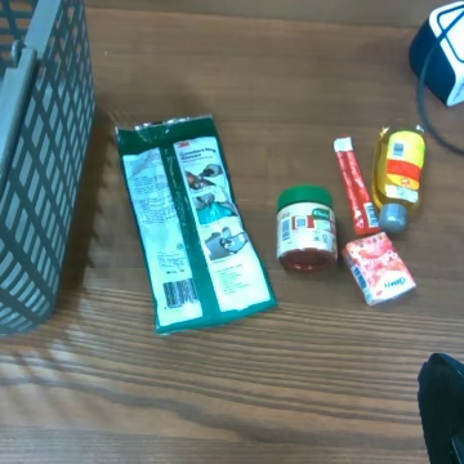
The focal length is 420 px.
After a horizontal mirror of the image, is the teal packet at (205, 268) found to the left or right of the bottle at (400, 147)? right
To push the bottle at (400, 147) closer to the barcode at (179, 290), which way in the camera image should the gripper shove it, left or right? left
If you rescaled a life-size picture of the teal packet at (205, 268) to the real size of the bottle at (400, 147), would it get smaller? yes
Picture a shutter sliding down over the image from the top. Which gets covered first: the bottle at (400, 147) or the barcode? the bottle
